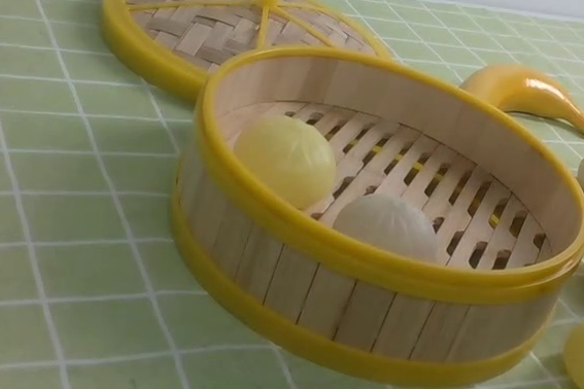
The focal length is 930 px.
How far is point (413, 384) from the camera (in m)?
0.440
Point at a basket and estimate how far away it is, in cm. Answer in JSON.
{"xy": [410, 323], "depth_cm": 41.9}
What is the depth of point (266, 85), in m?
0.556
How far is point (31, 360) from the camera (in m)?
0.377
